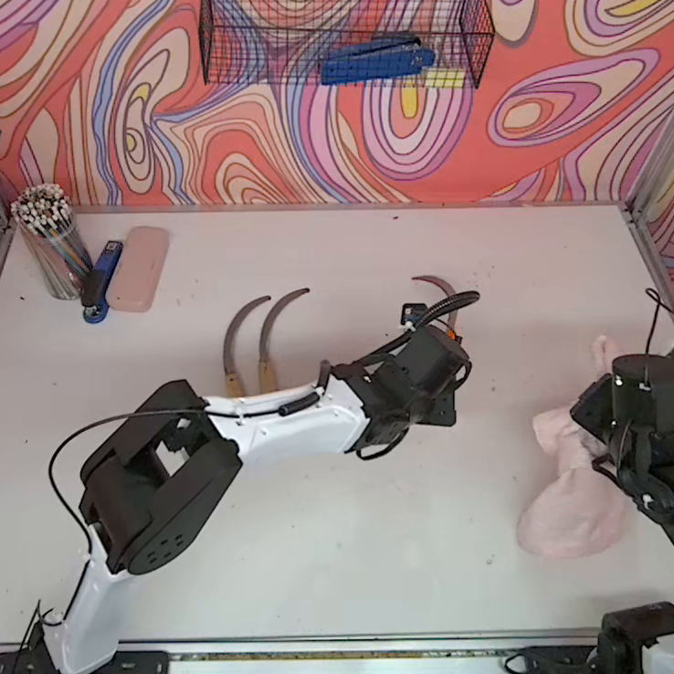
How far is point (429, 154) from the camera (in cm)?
119.1
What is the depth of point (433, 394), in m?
0.729
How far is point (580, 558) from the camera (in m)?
0.796
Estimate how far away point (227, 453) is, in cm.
50.4
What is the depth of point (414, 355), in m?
0.709
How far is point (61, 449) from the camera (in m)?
0.510
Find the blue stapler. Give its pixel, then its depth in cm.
(94, 281), 107.5 cm
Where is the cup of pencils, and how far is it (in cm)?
(44, 215), 96.6 cm
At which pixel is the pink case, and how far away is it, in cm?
(136, 285), 108.7 cm
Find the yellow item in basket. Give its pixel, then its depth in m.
(437, 78), 0.860 m
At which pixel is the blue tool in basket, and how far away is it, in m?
(408, 55), 0.875 m
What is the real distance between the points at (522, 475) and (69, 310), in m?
0.726
